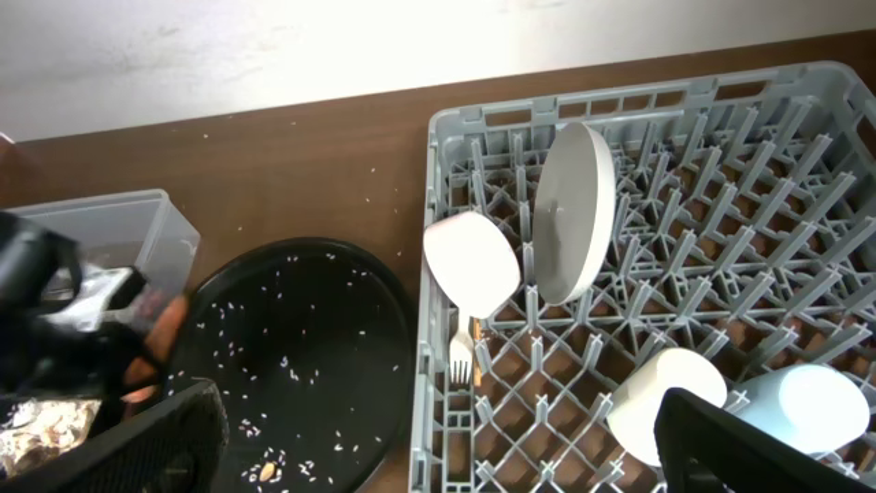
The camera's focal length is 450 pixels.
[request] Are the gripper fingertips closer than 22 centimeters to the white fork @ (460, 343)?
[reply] No.
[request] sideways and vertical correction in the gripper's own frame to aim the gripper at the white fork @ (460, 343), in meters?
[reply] right 0.027, down 0.231
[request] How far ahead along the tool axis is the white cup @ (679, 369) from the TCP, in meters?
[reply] 0.216
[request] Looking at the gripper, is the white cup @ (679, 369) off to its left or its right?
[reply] right
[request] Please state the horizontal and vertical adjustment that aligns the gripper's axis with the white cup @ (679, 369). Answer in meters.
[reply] right 0.199, down 0.170
